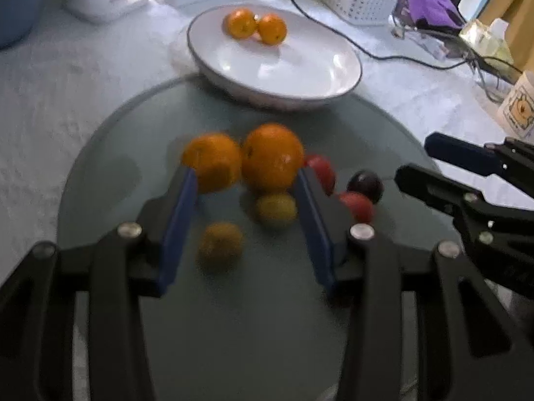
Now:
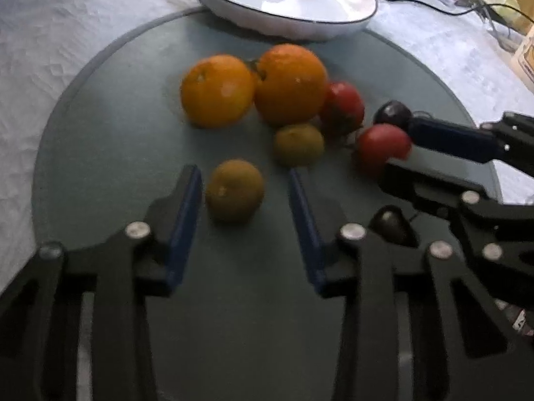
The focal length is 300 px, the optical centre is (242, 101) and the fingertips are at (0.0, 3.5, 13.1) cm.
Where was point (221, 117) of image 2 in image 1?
[213, 187]
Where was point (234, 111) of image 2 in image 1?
[224, 182]
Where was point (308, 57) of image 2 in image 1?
[288, 136]
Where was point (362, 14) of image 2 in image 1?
[345, 87]
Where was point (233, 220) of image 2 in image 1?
[219, 267]
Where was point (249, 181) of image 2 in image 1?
[233, 239]
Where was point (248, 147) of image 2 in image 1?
[235, 209]
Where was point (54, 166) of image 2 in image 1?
[75, 215]
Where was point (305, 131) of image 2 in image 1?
[281, 201]
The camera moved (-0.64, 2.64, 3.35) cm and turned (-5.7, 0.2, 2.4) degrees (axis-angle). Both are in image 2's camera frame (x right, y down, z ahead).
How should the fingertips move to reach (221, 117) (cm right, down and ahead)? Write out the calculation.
In image 1: (213, 187)
Lens distortion: small
Corrected for the turn = (213, 187) rotated by (5.7, -0.2, -2.4) degrees = (216, 157)
Disparity in y = 157 - 117 = 40 px
Pixels from centre = 157 - 101 = 56 px
Depth = (focal length * move down - pixels from centre * move ahead) / disparity = (300 * 2.64 - 56 * 3.35) / 40 = (792 - 187.6) / 40 = 604.4 / 40 = 15.1 cm
Right of the camera = (x - centre x) * depth / focal length = (221 - 242) * 15.1 / 300 = -1.1 cm
Down from the camera = (y - centre y) * depth / focal length = (117 - 101) * 15.1 / 300 = 0.8 cm
From the fingertips = (right, down, depth) - fingertips = (-1.1, 0.8, 15.1) - (0.0, 3.5, 13.1) = (-1.1, -2.7, 2.0) cm
Would closing now pinch that exact spot? no
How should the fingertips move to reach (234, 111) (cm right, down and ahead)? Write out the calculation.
In image 1: (224, 182)
Lens distortion: small
Corrected for the turn = (224, 182) rotated by (5.7, -0.2, -2.4) degrees = (226, 151)
Disparity in y = 151 - 111 = 40 px
Pixels from centre = 151 - 101 = 50 px
Depth = (focal length * move down - pixels from centre * move ahead) / disparity = (300 * 2.64 - 50 * 3.35) / 40 = (792 - 167.5) / 40 = 624.5 / 40 = 15.6 cm
Right of the camera = (x - centre x) * depth / focal length = (234 - 242) * 15.6 / 300 = -0.4 cm
Down from the camera = (y - centre y) * depth / focal length = (111 - 101) * 15.6 / 300 = 0.5 cm
From the fingertips = (right, down, depth) - fingertips = (-0.4, 0.5, 15.6) - (0.0, 3.5, 13.1) = (-0.4, -3.0, 2.5) cm
Would closing now pinch that exact spot? no
